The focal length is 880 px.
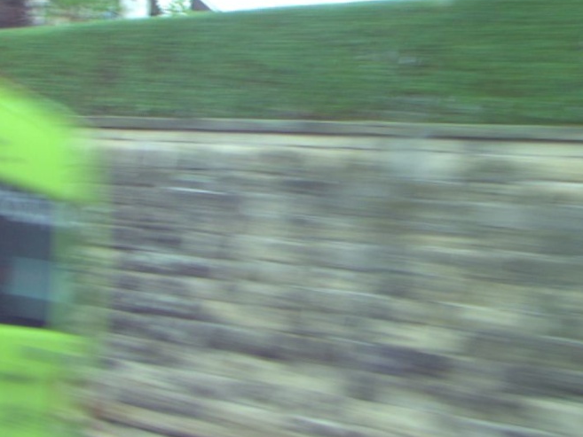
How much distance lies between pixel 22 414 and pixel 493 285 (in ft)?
13.3

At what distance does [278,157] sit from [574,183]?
249 centimetres

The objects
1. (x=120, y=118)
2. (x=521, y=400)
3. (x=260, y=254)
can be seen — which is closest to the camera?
(x=521, y=400)

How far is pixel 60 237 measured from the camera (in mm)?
4462

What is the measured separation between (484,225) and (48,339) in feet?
13.0

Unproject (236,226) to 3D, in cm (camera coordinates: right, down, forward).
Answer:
(-51, 7, 799)

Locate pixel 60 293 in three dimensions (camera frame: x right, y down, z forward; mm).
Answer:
(-1216, 375, 4501)

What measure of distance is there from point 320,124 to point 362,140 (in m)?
0.41

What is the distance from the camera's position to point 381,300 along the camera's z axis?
286 inches

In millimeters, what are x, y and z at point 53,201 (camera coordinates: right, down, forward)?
(-1185, -85, 4300)

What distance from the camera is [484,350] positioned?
22.4ft

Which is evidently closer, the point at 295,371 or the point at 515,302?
the point at 515,302

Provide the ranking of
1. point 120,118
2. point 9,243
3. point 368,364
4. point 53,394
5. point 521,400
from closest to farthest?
point 9,243, point 53,394, point 521,400, point 368,364, point 120,118

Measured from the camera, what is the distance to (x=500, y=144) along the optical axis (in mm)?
7199

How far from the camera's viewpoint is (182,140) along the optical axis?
8471 millimetres

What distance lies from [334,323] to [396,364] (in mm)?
652

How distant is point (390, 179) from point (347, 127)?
621 millimetres

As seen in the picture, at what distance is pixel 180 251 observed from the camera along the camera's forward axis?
8.21 meters

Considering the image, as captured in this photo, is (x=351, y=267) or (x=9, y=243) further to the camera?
(x=351, y=267)

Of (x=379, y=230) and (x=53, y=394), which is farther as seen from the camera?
(x=379, y=230)

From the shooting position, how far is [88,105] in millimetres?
9498

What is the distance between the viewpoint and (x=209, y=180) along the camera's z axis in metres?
8.23

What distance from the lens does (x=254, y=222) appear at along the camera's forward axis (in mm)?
7918
